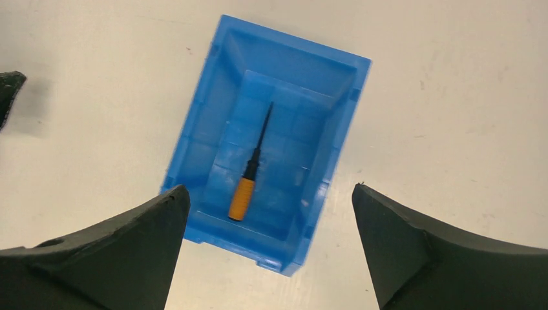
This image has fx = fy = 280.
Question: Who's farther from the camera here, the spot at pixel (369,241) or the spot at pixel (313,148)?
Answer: the spot at pixel (313,148)

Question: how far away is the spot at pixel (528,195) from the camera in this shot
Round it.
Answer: 36 cm

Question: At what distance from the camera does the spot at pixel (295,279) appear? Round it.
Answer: 36 cm

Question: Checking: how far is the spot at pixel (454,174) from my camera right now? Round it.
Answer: 36 cm

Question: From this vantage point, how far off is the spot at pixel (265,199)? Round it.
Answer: 36 cm

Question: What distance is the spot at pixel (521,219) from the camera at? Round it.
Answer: 36 cm

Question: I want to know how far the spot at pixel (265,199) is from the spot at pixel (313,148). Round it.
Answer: 9 cm

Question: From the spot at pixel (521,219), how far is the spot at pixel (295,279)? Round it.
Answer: 30 cm

